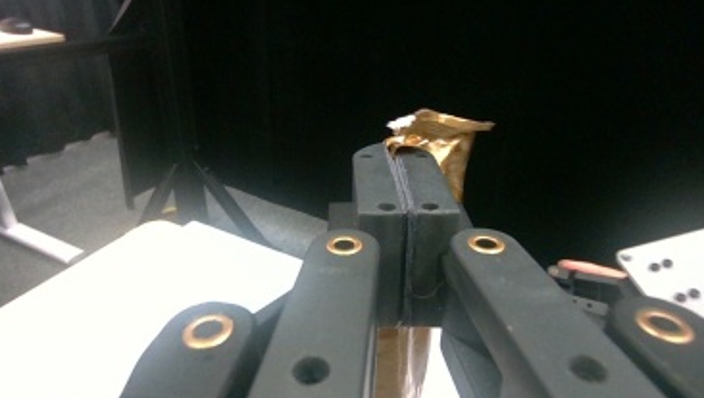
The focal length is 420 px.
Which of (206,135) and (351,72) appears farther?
(206,135)

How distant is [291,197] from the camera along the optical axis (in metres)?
1.487

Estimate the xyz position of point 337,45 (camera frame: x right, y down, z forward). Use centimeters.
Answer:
(-4.0, -43.6, 117.7)

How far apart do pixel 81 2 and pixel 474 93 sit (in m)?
2.049

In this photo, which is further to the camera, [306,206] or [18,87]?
[18,87]

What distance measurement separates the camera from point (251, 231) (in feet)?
5.019

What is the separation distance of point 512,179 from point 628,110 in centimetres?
31.2

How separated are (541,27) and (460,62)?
19.9 centimetres

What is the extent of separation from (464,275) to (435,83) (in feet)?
3.598

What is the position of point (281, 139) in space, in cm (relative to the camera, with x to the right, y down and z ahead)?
(-23.2, -19.9, 139.5)

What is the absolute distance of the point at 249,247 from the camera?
1.668 ft

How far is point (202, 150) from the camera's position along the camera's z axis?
1.558m

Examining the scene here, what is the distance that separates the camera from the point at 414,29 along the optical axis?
1.070 m

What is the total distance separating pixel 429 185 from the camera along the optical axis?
97mm

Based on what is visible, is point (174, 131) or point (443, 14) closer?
point (443, 14)

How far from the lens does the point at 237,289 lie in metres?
0.445

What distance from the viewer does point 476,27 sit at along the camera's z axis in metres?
1.003

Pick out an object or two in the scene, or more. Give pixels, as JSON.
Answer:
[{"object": "packet", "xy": [441, 137]}]
